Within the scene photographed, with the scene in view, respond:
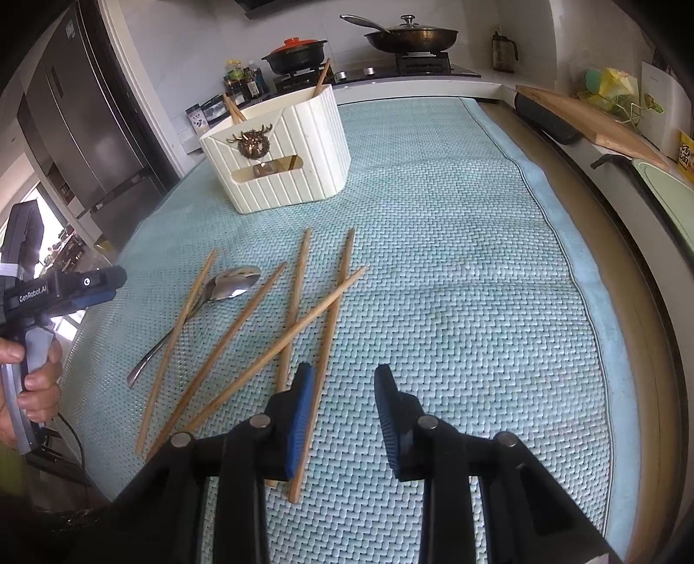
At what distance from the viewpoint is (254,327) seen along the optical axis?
220 mm

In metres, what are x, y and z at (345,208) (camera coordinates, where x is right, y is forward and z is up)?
(0.003, 0.287, 0.102)

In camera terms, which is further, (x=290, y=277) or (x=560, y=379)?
(x=290, y=277)

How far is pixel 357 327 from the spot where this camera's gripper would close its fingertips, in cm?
7.1

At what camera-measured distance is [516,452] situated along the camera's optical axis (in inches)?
2.37

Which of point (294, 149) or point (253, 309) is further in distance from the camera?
point (294, 149)

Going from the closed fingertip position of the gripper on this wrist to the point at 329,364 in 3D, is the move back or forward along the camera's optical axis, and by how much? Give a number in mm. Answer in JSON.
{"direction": "forward", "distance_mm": 56}

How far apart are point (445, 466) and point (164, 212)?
624 mm

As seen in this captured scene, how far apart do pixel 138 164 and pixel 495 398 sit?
4.074ft

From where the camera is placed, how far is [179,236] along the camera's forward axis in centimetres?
36.8

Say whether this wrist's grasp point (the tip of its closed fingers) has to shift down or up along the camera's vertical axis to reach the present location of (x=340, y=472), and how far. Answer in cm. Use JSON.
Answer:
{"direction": "down", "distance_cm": 6.9}

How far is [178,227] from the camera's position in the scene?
1.277 ft

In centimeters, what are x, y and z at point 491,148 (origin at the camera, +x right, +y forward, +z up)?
(23.3, 32.3, 23.9)

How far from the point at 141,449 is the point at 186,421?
2.70 inches

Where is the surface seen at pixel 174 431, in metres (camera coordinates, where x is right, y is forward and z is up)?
(-0.142, 0.171, -0.110)

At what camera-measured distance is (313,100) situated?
214 mm

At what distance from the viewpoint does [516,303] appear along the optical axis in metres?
0.175

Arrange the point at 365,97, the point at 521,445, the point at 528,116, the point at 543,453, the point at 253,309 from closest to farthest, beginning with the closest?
the point at 521,445 → the point at 543,453 → the point at 253,309 → the point at 528,116 → the point at 365,97

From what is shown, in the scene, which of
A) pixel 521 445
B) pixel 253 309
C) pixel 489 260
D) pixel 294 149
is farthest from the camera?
pixel 294 149

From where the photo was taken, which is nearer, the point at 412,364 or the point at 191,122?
the point at 412,364

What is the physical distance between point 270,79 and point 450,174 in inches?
48.16

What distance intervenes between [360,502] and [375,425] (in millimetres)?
51

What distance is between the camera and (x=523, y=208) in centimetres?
23.2

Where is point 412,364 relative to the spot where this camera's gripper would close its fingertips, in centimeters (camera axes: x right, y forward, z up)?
(4.5, 4.2, -0.6)

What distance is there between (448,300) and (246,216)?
11.29 inches

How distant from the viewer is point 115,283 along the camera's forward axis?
0.156 m

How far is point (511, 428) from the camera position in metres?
0.128
